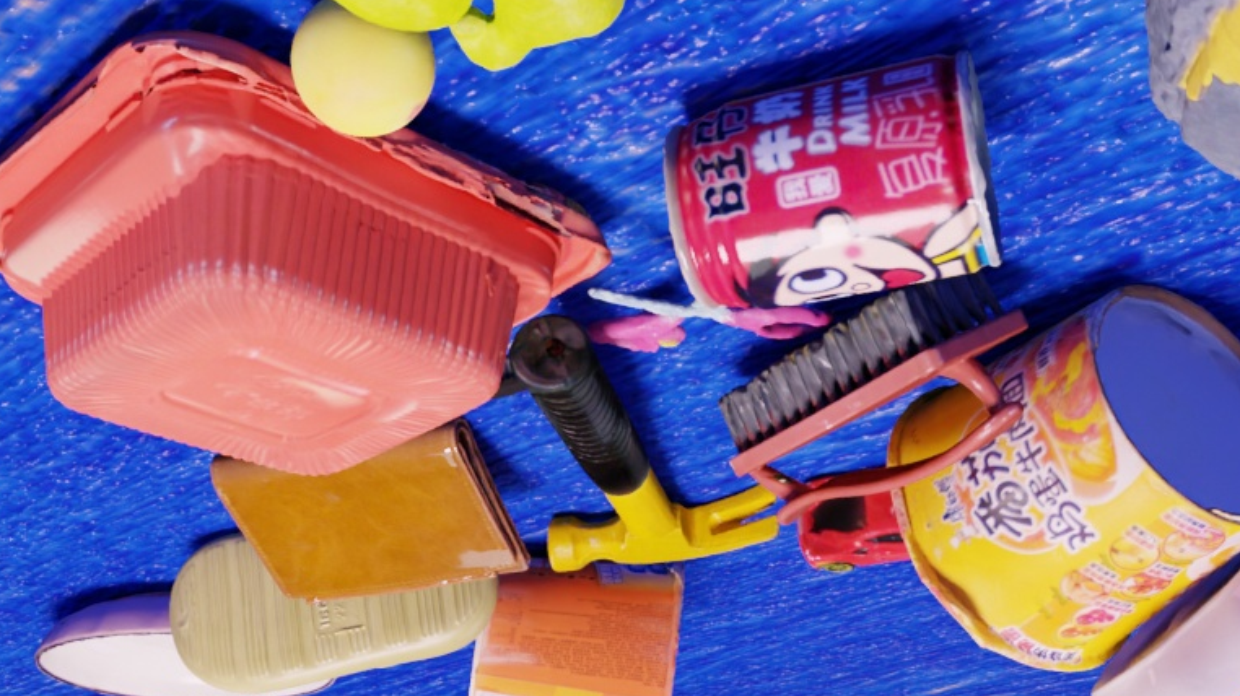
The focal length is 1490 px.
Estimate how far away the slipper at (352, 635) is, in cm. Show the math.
Opposite edges: (170, 589), (475, 639)
Real size across the view ≈ 17.4 cm
Apparent size = √((475 - 170)² + (639 - 589)²) = 309 px
Depth = focal length · real size / apparent size = 1490 · 17.4 / 309 = 83.9 cm
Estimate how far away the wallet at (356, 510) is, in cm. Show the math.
Opposite edges: (243, 537), (500, 496)
Real size across the view ≈ 12.9 cm
Apparent size = √((500 - 243)² + (537 - 496)²) = 260 px
Depth = focal length · real size / apparent size = 1490 · 12.9 / 260 = 73.9 cm
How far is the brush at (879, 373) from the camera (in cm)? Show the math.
Opposite edges: (739, 475), (1018, 313)
Real size across the view ≈ 13.0 cm
Apparent size = √((1018 - 739)² + (475 - 313)²) = 323 px
Depth = focal length · real size / apparent size = 1490 · 13.0 / 323 = 60.0 cm
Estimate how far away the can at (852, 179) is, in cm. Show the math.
Opposite edges: (670, 223), (987, 157)
Real size across the view ≈ 10.0 cm
Apparent size = √((987 - 670)² + (223 - 157)²) = 324 px
Depth = focal length · real size / apparent size = 1490 · 10.0 / 324 = 46.0 cm
